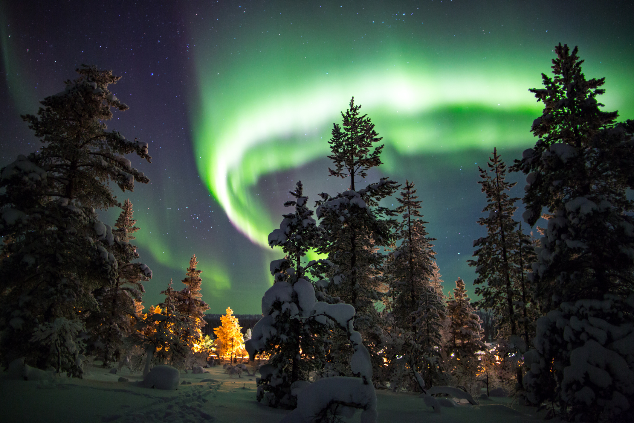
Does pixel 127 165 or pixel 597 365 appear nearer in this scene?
pixel 597 365

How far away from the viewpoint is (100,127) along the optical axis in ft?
39.6

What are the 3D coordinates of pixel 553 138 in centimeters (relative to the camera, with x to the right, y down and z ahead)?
(932, -285, 1138)

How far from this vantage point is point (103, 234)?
1077cm

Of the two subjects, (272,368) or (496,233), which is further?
(496,233)

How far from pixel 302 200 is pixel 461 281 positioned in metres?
22.1

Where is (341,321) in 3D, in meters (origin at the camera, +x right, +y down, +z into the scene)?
(0.65, 2.89, 7.60)

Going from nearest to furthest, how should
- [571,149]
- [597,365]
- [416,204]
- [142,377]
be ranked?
[597,365] → [571,149] → [142,377] → [416,204]

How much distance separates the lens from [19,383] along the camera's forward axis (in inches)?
310

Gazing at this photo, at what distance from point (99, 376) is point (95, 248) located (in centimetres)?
773

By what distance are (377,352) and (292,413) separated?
8.42 m

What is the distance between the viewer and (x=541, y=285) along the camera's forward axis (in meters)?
10.9

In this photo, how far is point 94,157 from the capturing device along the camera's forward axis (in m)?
11.5

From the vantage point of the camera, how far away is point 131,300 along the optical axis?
21.4 meters

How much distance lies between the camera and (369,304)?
14.1 m

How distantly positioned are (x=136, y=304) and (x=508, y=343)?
43.2 m

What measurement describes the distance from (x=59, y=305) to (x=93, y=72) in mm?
9616

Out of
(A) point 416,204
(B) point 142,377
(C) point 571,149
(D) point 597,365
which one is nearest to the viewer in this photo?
(D) point 597,365

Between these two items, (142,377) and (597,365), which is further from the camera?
(142,377)

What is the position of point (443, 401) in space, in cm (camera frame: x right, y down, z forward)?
(518, 776, 1181)

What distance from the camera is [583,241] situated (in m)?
9.92

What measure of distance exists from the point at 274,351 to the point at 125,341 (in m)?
11.9

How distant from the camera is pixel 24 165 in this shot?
9.66 m
